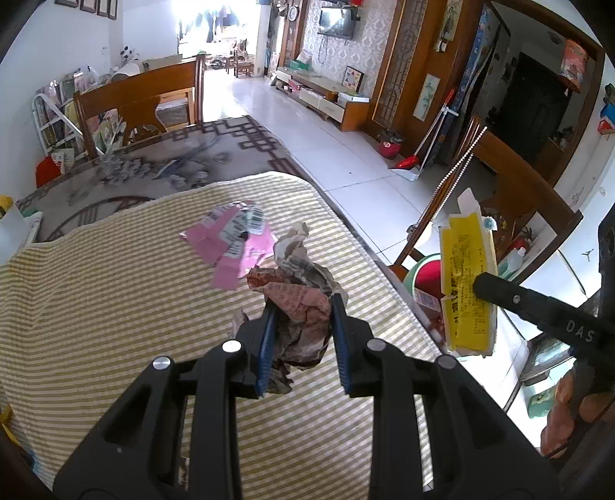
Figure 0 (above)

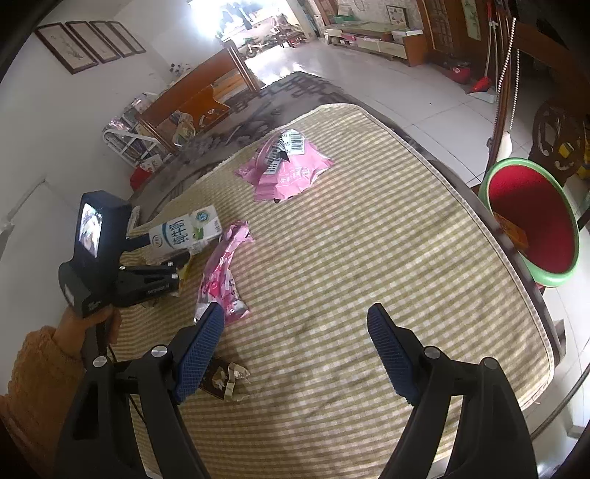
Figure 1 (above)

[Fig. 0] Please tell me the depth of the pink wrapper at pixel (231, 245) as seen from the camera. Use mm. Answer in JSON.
{"estimate_mm": 237}
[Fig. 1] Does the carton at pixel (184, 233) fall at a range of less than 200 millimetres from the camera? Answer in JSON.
{"estimate": false}
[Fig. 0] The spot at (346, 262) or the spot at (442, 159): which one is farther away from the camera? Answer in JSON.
{"estimate": "spot at (442, 159)"}
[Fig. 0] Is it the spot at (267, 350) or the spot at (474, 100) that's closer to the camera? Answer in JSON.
{"estimate": "spot at (267, 350)"}
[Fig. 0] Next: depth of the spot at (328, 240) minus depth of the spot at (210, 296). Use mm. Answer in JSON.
{"estimate_mm": 83}
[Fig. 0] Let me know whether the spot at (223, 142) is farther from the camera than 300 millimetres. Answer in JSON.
{"estimate": true}
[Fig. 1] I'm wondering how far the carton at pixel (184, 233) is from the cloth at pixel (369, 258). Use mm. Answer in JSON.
{"estimate_mm": 244}
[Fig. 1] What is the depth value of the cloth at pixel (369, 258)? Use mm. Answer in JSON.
{"estimate_mm": 232}
